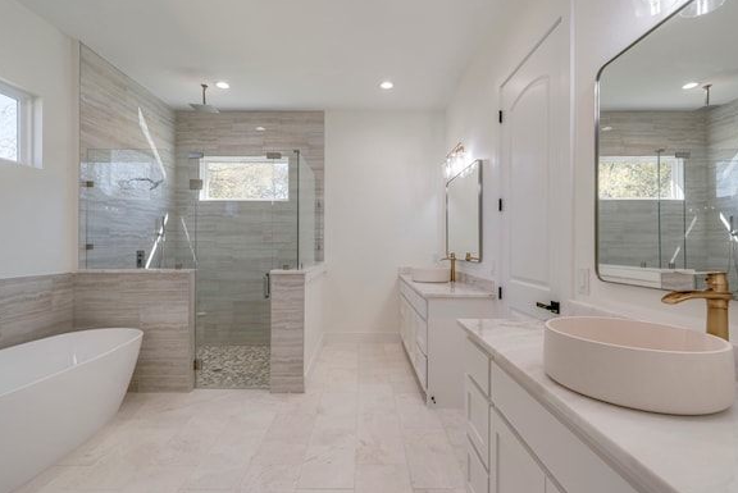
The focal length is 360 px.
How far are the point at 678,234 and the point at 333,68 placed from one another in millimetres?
3044

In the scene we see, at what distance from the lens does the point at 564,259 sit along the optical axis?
5.68 ft

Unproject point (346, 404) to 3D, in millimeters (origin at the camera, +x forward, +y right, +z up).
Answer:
(2755, -177, -1215)

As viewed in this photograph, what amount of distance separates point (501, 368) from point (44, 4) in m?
3.67

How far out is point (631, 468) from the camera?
23.8 inches

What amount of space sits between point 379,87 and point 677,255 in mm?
3237

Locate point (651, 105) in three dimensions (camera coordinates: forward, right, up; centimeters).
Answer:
(123, 96, 48)

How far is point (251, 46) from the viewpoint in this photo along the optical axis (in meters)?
2.98

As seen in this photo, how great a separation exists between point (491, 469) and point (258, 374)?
2483 mm

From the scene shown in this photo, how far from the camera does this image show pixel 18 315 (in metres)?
2.43

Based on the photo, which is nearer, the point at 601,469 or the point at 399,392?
the point at 601,469

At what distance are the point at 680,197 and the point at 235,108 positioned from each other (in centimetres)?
436

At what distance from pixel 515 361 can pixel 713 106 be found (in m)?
0.92

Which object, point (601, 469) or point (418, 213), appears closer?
point (601, 469)

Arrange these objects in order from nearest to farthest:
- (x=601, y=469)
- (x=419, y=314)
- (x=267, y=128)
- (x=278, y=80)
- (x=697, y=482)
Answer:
(x=697, y=482) < (x=601, y=469) < (x=419, y=314) < (x=278, y=80) < (x=267, y=128)

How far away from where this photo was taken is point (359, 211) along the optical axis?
441cm

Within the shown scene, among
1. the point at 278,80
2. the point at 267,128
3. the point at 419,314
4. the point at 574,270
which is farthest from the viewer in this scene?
the point at 267,128

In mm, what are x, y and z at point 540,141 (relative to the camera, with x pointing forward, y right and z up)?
(1988, 941, 580)

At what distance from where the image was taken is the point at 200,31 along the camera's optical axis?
9.11 ft

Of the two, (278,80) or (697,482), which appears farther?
(278,80)

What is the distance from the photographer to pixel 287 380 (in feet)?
9.70

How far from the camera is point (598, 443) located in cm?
70

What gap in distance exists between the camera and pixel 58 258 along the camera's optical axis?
2780 millimetres
